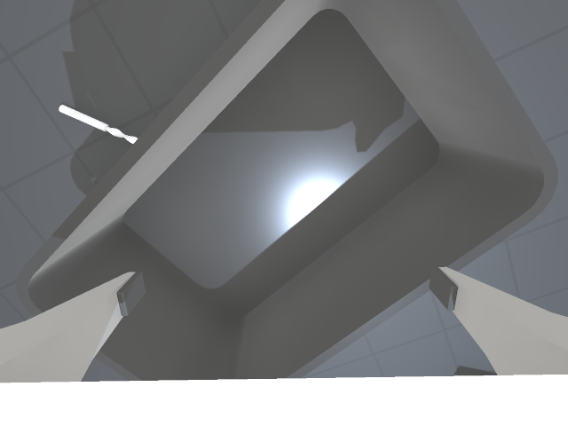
the bin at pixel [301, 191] along-axis offset from the jaw tips:
0.085 m
the drill bit vs the spot at pixel [485, 359] nearest fingers:
the drill bit
end-effector offset to the spot at pixel [437, 126]:
right 0.080 m, up 0.051 m, forward 0.068 m
three-part fingertip move to the spot at pixel [325, 183]:
right 0.024 m, up 0.017 m, forward 0.085 m
the bin sideways correction:
right 0.010 m
Image vertical correction to aim the gripper at the bin:
up
